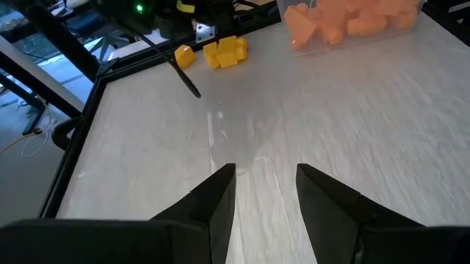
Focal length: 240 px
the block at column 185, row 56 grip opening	4.5 centimetres.
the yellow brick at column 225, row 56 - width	3.8 centimetres.
